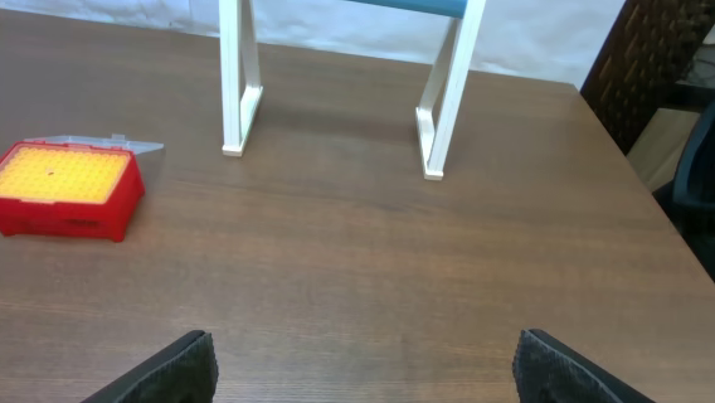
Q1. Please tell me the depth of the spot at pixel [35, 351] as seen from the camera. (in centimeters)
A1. approx. 36.0 centimetres

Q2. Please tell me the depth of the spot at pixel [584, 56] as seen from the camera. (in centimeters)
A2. approx. 84.1 centimetres

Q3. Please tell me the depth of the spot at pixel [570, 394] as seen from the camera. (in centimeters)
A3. approx. 7.5 centimetres

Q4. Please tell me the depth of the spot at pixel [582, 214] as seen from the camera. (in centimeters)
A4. approx. 58.2 centimetres

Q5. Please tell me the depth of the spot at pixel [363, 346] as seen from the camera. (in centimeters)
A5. approx. 40.3 centimetres

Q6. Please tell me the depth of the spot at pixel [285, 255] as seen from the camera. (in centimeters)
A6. approx. 46.7 centimetres

